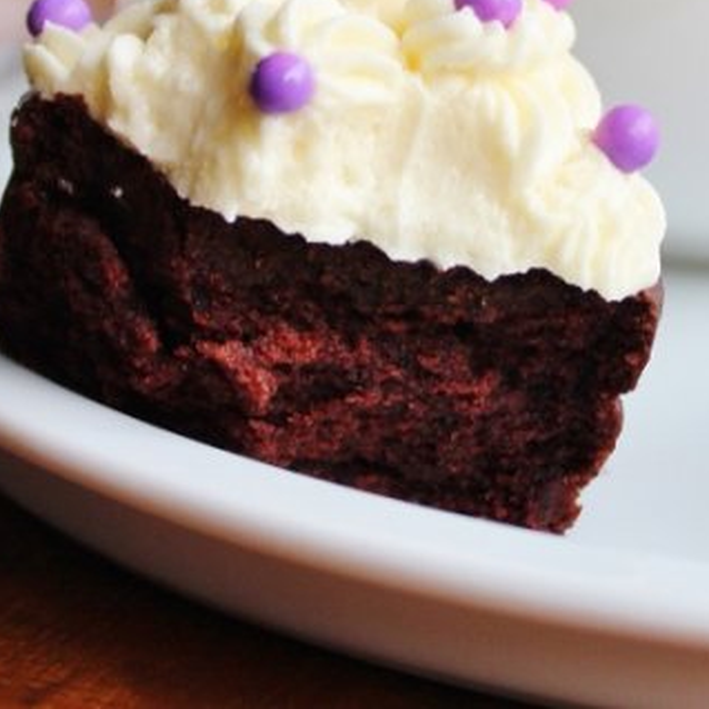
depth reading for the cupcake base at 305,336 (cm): 28.9
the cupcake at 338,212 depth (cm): 28.5
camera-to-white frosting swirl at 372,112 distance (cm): 28.7
